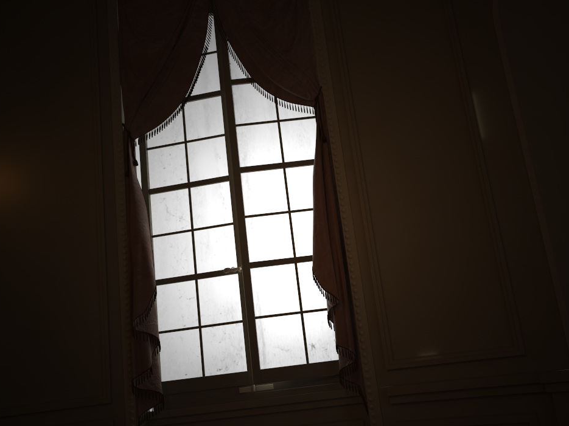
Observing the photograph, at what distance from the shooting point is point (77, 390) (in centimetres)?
305

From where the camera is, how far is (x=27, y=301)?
10.4 feet

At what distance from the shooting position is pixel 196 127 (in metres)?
3.72

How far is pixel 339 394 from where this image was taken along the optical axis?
10.0 feet

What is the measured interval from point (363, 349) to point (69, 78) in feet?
8.34

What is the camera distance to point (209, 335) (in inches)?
131

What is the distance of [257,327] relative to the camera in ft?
10.5

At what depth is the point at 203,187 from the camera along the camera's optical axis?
3.60 meters

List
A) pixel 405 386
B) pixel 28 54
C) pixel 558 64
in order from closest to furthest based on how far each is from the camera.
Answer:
pixel 405 386, pixel 558 64, pixel 28 54

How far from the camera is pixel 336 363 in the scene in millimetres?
3101

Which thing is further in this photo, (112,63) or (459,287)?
(112,63)

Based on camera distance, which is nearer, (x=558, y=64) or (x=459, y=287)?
(x=459, y=287)

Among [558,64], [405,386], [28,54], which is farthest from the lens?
[28,54]

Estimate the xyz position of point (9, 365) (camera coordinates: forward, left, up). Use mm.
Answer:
(3037, 1545, -859)

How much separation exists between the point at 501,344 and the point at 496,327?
83mm

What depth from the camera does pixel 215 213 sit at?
354 cm

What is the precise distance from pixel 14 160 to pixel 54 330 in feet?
3.55

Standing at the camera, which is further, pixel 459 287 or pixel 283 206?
pixel 283 206

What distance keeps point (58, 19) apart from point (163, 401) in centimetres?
259

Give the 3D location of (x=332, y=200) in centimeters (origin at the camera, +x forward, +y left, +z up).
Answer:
(309, -28, 7)

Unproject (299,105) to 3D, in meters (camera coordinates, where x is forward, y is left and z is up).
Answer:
(3.58, -0.10, 0.71)

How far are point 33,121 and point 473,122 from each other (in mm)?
2658

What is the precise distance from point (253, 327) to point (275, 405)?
476mm
